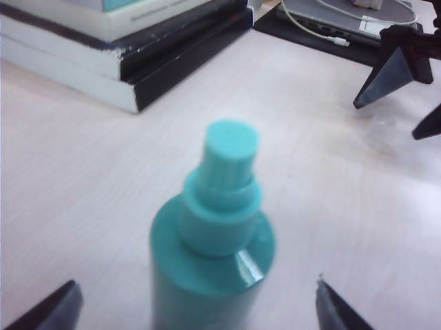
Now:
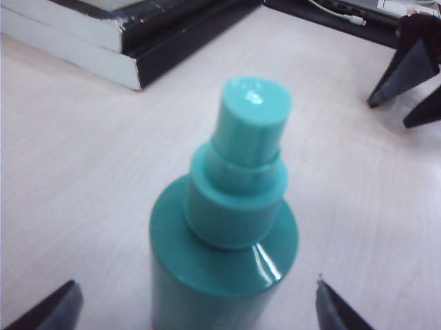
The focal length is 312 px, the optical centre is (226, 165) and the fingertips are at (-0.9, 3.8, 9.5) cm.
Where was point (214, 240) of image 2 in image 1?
[202, 249]
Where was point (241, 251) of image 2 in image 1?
[225, 258]
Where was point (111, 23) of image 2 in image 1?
[111, 54]
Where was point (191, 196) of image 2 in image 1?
[183, 213]
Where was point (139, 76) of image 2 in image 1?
[136, 100]
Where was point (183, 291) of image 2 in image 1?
[178, 293]
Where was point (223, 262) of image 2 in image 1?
[211, 267]
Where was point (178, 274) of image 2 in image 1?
[173, 279]
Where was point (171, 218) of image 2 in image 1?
[167, 232]
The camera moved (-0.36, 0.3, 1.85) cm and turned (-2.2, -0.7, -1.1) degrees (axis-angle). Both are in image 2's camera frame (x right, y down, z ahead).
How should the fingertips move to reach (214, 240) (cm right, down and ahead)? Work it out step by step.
Same point in image 1: (202, 249)
Lens distortion: small
Corrected for the turn = (202, 249) rotated by (2.2, 0.7, 1.1) degrees = (205, 236)
Shift in x = 205 - 214 = -9 px, too small to triangulate
Estimated depth ≈ 7.9 cm
Right of the camera = (x - centre x) × depth / focal length = (214 - 226) × 7.9 / 312 = -0.3 cm
Down from the camera = (y - centre y) × depth / focal length = (240 - 165) × 7.9 / 312 = 1.9 cm
From the fingertips = (right, down, depth) - fingertips = (-0.3, 1.9, 7.9) - (-0.9, 3.8, 9.5) = (0.6, -1.9, -1.6) cm
Would the fingertips close on that exact spot? no
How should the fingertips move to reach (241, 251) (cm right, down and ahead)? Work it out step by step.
Same point in image 1: (225, 258)
Lens distortion: small
Corrected for the turn = (225, 258) rotated by (2.2, 0.7, 1.1) degrees = (227, 245)
Shift in x = 227 - 241 = -14 px
Pixels from centre = 227 - 226 = 1 px
Depth = (focal length × move right - pixels from centre × move ahead) / shift = (312 × (-0.36) - 1 × 1.85) / (-14) = (-112.32 - 1.85) / (-14) = -114.17 / (-14) = 8.2 cm
Right of the camera = (x - centre x) × depth / focal length = (241 - 226) × 8.2 / 312 = 0.4 cm
Down from the camera = (y - centre y) × depth / focal length = (251 - 165) × 8.2 / 312 = 2.3 cm
From the fingertips = (right, down, depth) - fingertips = (0.4, 2.3, 8.2) - (-0.9, 3.8, 9.5) = (1.3, -1.5, -1.3) cm
Would the fingertips close on that exact spot? no
